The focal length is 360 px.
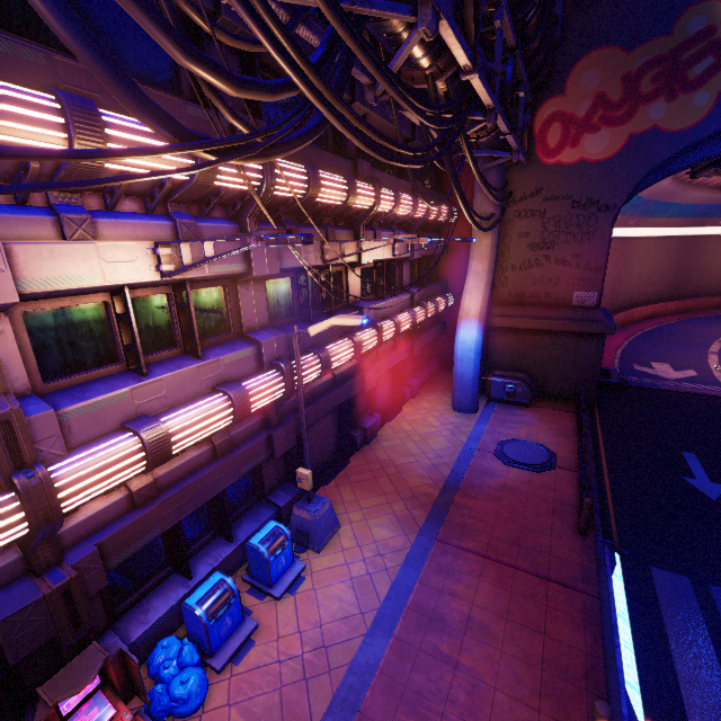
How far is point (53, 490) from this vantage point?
4777 millimetres

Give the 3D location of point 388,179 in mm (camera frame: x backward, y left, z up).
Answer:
(-13492, -1033, 6767)

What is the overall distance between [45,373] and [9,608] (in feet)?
10.6

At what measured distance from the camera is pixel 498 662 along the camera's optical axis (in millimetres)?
6727

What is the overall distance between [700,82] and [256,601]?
21.8m

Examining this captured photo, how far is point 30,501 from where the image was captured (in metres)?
4.58

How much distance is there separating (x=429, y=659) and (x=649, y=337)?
106 feet

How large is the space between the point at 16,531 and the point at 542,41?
1840cm

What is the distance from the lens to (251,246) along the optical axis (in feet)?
17.4

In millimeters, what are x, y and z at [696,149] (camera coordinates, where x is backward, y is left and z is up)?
(-15289, -14262, 8958)

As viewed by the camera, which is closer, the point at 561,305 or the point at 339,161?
the point at 339,161

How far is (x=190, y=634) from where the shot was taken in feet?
23.0

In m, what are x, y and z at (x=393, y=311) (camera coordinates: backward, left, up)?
(-15.34, -1.41, 2.09)

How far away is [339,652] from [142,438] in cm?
552

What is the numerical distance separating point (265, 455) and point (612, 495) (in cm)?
1070

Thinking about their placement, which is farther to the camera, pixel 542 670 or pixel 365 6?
pixel 542 670

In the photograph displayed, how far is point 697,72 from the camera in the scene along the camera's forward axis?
13.0 metres

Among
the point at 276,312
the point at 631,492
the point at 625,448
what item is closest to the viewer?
the point at 276,312

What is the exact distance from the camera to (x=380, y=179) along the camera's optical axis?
42.5 feet

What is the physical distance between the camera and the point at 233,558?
871 centimetres

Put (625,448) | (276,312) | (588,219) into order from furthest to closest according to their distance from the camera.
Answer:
1. (588,219)
2. (625,448)
3. (276,312)

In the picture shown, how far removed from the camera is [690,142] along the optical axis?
1355 cm

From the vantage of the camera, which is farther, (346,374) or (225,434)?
(346,374)
